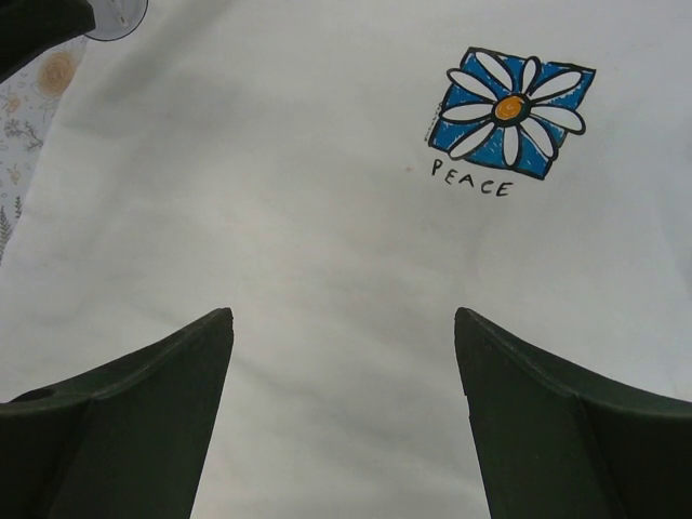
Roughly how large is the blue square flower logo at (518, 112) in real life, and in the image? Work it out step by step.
Physical size ~ 8.2 cm
Edge pixels: (445, 96), (584, 128)
Size in pixels = sqrt((584 - 445)**2 + (128 - 96)**2) = 143 px
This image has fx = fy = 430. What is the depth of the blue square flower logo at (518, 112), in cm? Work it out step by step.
Depth = focal length * physical size / size in pixels = 430 * 8.2 / 143 = 24.7 cm
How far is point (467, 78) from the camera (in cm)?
25.9
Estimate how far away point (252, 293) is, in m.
0.290
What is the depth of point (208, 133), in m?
0.311
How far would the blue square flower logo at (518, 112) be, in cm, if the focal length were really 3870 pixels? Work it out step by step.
Depth = focal length * physical size / size in pixels = 3870 * 8.2 / 143 = 221.9 cm
